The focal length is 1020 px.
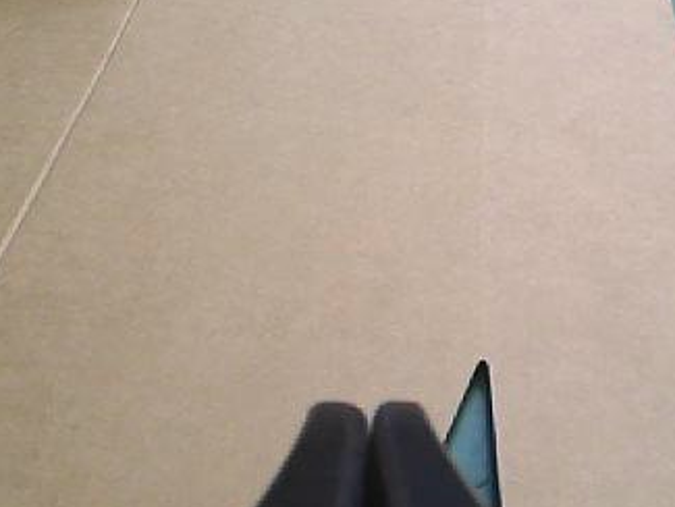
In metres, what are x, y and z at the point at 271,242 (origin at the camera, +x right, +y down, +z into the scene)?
(-0.025, -0.004, 0.390)

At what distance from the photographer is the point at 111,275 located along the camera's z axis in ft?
1.227

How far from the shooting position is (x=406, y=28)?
1.659 feet

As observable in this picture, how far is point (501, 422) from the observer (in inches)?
13.06

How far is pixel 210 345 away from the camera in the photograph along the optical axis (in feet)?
1.154

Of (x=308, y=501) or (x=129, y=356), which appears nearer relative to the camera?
(x=308, y=501)

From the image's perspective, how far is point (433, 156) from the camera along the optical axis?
431mm

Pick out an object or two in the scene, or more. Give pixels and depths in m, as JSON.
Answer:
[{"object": "lid", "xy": [358, 171], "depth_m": 0.424}]

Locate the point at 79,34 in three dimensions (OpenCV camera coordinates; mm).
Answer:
(-122, -104, 486)

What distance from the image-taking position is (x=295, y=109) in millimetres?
455

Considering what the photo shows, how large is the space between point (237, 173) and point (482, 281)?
0.367ft

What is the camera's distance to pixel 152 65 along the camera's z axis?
472mm

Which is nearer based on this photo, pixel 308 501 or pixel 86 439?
pixel 308 501

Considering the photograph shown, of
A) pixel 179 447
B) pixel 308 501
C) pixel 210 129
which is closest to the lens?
pixel 308 501

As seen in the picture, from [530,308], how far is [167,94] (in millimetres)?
193

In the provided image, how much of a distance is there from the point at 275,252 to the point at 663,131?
0.616ft

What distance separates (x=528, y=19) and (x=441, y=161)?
0.422 feet

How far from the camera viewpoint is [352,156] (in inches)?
16.94
